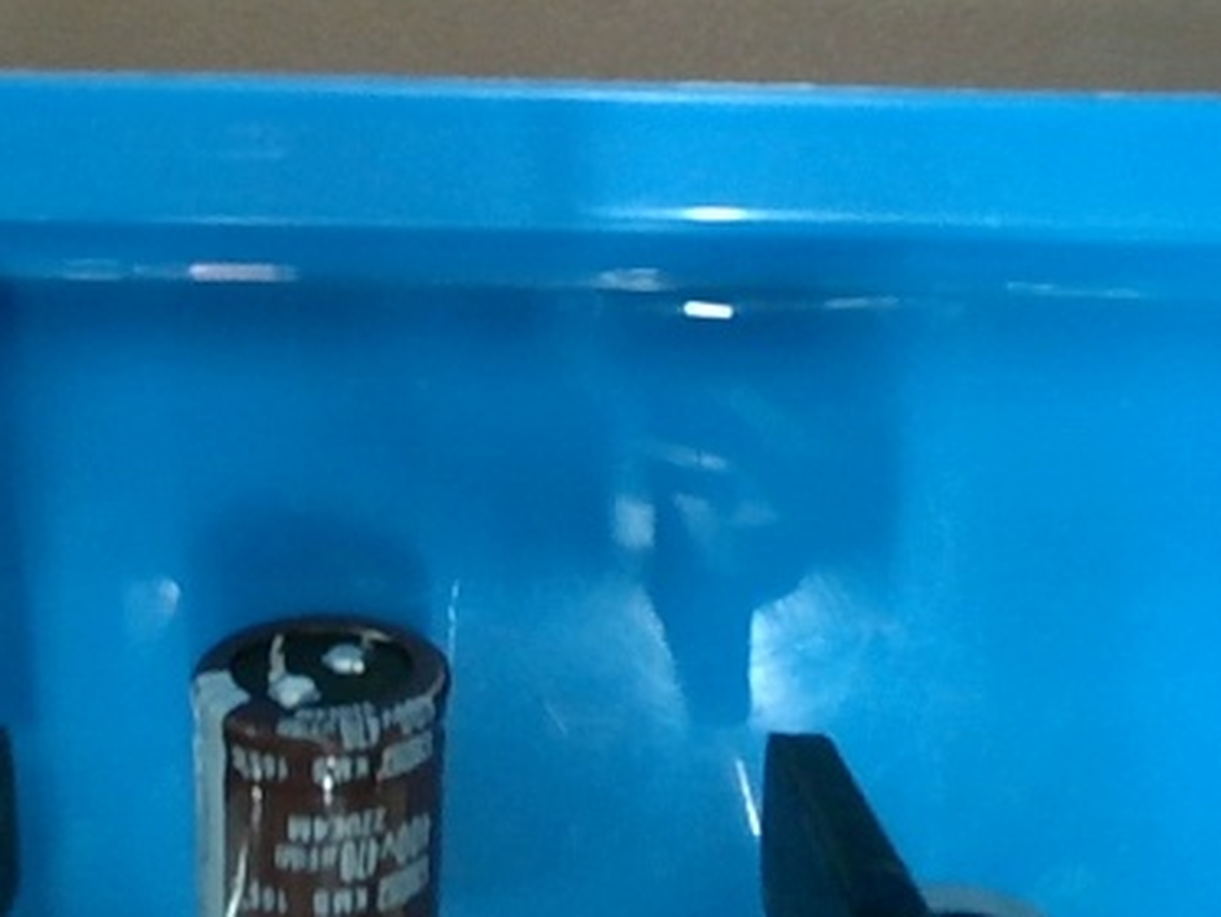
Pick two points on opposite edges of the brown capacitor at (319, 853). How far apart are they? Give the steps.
Physical span ≈ 2.8 cm
Endpoints: (198, 853), (440, 853)
Span in the image = 440 - 198 = 242 px
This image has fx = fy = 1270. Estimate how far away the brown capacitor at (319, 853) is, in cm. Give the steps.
Depth = focal length · physical span / span in the image = 1270 · 2.8 / 242 = 14.7 cm
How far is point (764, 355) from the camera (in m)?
0.156
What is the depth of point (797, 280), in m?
0.151
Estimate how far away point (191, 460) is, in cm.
15.9
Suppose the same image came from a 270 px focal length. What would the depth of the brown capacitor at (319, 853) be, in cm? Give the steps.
Depth = focal length · physical span / span in the image = 270 · 2.8 / 242 = 3.1 cm
